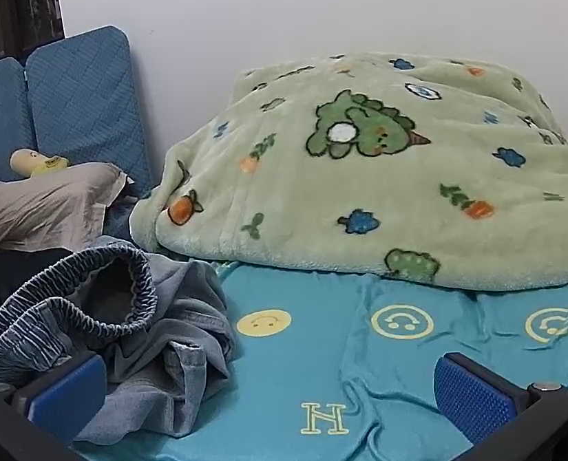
**Question:** I need the depth offset of the ribbed elastic waistband at <66, 299> relative to the spot at pixel <32, 343>, please. In millimeters, please.
**Answer:** around 58 mm

**Question:** i need the depth for the spot at pixel <344, 54>
In millimeters, please.
**Answer:** around 1179 mm

**Question:** I want to know how far the spot at pixel <405, 129> is from the camera. In millimeters, please.
**Answer:** around 788 mm

**Question:** Which would the camera see as farther away: the spot at pixel <120, 393> or the spot at pixel <484, 228>?
**Answer:** the spot at pixel <484, 228>

**Question:** Camera-to-spot at pixel <174, 394> range? In millimeters, please.
**Answer:** around 432 mm

